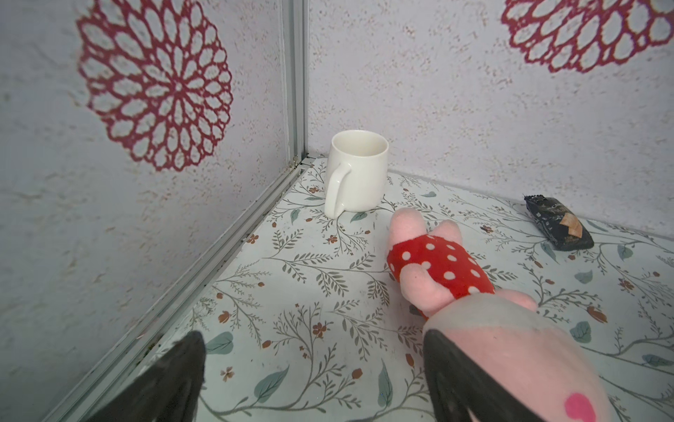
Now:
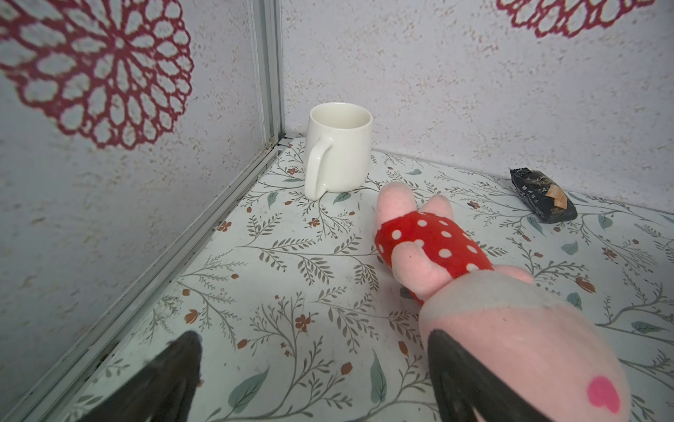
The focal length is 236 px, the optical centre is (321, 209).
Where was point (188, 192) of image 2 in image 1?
[222, 207]
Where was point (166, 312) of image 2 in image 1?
[203, 311]
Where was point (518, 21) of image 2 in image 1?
[531, 58]
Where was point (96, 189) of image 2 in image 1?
[152, 204]
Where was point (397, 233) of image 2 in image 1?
[407, 255]
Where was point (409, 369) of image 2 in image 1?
[414, 380]
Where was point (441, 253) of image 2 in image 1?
[446, 275]
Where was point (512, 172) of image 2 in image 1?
[526, 199]
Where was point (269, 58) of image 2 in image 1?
[297, 88]
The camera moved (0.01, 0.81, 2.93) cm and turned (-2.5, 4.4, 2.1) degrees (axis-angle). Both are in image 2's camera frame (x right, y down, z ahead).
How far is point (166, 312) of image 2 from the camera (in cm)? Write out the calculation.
Match in image 1: (203, 311)
Lens distortion: small, but non-square pixels can throw off triangulation
Depth ≈ 20.4 cm
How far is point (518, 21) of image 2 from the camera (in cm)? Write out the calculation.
Match in image 1: (531, 58)
Lens distortion: small, but non-square pixels can throw off triangulation
Depth ≈ 29.5 cm
